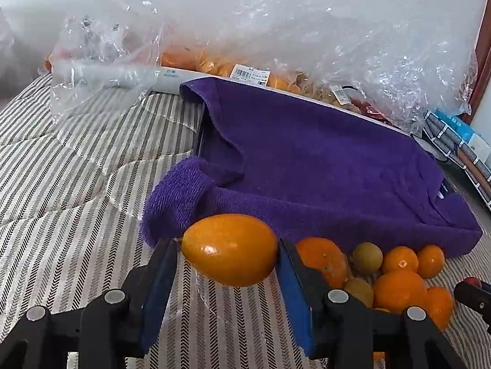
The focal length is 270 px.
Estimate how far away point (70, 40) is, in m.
0.252
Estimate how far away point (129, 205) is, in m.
0.192
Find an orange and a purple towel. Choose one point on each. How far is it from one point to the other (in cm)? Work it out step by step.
Orange: at (231, 248), depth: about 10.6 cm
Purple towel: at (312, 169), depth: about 27.2 cm
Gap across the image: about 9.4 cm
Depth gap = 27.2 - 10.6 = 16.6 cm
Straight-line distance = sqrt(gap across the image^2 + depth gap^2) = sqrt(9.4^2 + 16.6^2) = 19.1 cm
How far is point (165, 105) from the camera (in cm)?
32.4
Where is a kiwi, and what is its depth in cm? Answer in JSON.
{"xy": [367, 258], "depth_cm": 17.8}
